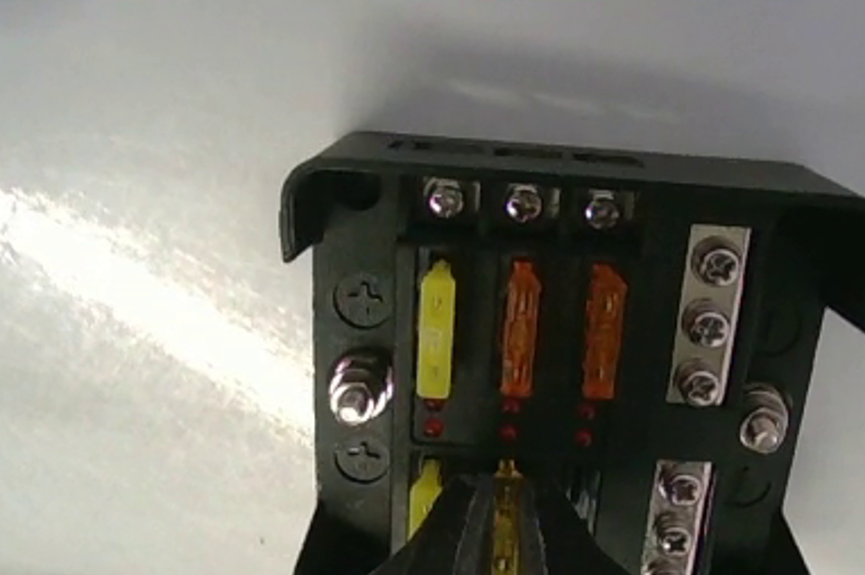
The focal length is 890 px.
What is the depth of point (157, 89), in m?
0.151
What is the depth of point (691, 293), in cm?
14.0
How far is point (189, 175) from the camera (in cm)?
15.7
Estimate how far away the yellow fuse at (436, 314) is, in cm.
14.4
